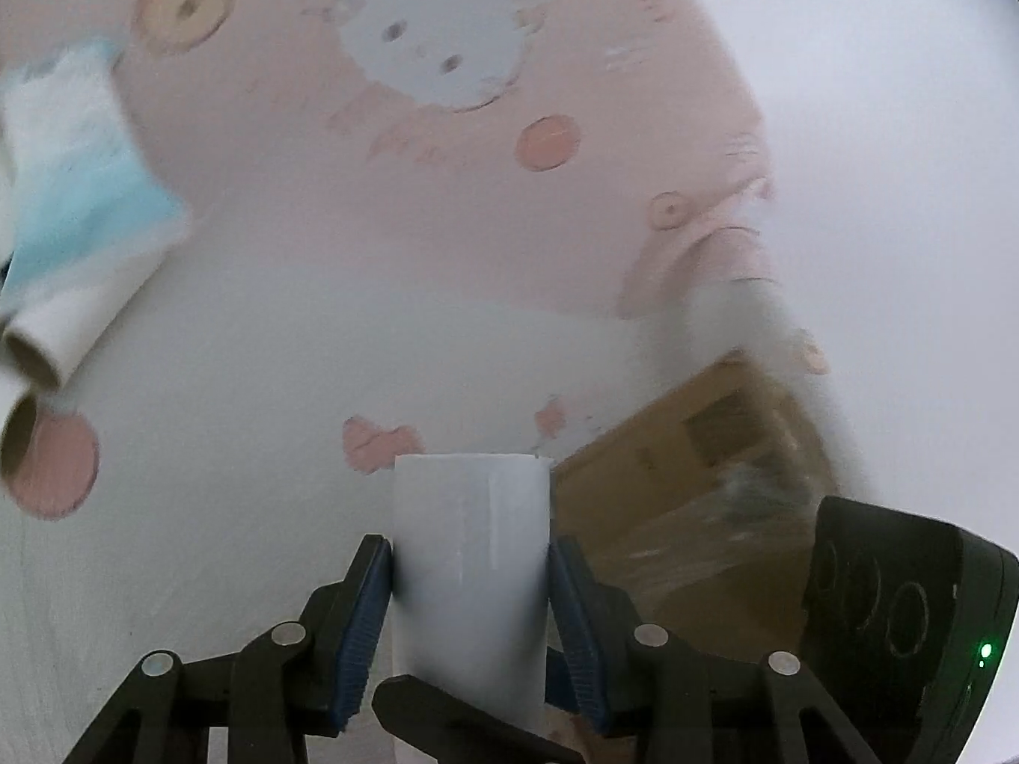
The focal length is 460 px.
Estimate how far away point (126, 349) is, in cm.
19.2
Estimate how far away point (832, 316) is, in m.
0.477
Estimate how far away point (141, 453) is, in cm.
18.0
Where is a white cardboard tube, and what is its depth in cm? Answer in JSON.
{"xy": [470, 518], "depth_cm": 10.9}
